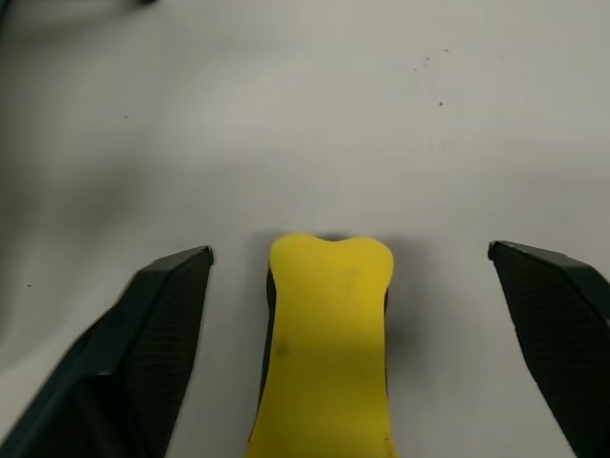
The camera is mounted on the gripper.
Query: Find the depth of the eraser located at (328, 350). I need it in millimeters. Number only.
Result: 108
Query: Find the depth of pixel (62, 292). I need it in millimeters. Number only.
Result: 129
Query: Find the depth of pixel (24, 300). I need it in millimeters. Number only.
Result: 128
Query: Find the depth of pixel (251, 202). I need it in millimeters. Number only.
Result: 147
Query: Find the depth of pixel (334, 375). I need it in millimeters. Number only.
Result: 106
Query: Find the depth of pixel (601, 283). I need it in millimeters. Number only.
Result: 73
